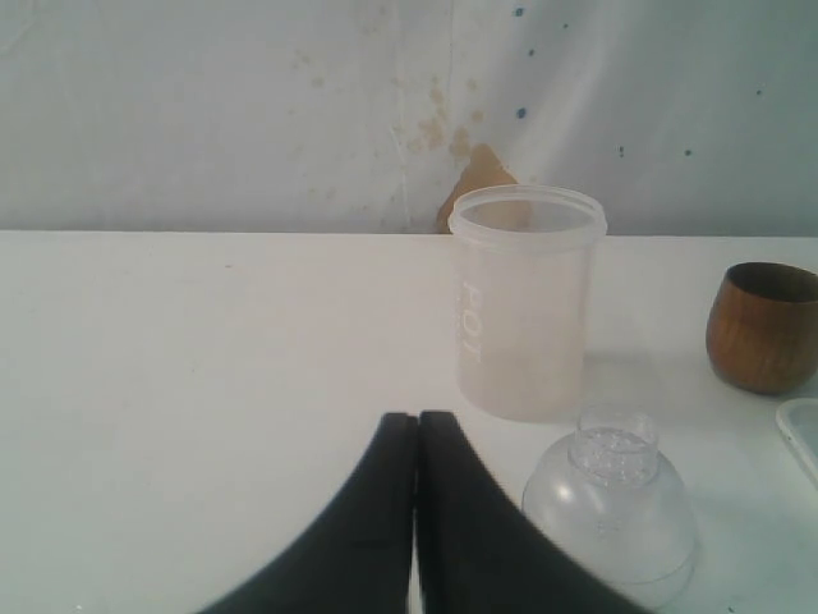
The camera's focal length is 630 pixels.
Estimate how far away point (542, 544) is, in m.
0.074
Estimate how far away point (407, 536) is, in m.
0.077
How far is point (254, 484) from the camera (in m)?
0.372
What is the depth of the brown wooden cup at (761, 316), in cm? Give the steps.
True size ≈ 9.1 cm
Endpoints: (761, 262), (761, 394)
Size in pixels = 394 - 262 = 132 px
Distance from the camera = focal length · true size / size in pixels = 630 · 9.1 / 132 = 43.4 cm
